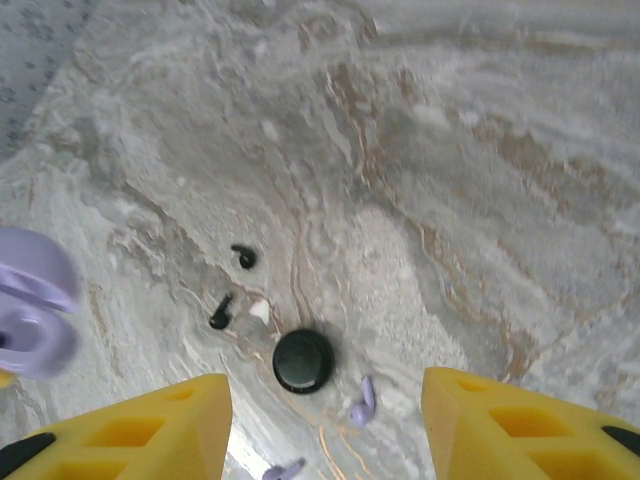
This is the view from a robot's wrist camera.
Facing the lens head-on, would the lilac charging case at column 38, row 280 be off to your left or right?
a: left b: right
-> b: right
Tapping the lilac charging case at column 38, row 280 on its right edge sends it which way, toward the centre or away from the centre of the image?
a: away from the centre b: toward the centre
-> a: away from the centre
